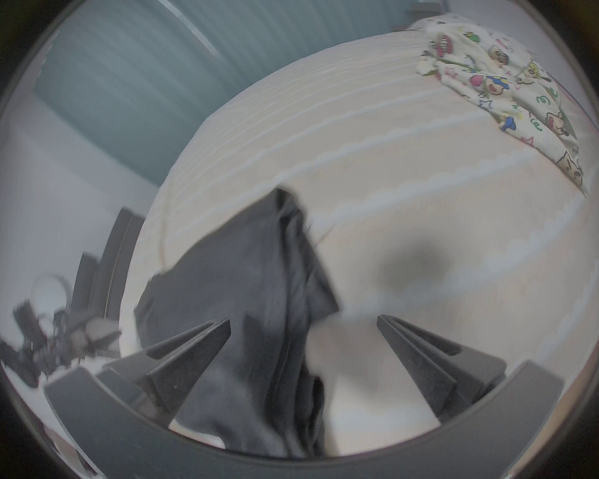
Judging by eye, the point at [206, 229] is 21.1 cm from the camera.
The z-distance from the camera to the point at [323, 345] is 9.4 cm.
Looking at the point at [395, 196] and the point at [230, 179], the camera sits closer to the point at [395, 196].
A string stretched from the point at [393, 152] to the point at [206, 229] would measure 24.6 cm.
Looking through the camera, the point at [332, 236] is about 12.3 cm away.
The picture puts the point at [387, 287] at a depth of 9.2 cm.
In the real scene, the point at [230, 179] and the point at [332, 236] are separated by 20.3 cm, point to point.
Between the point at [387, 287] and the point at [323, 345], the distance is 5.5 cm.
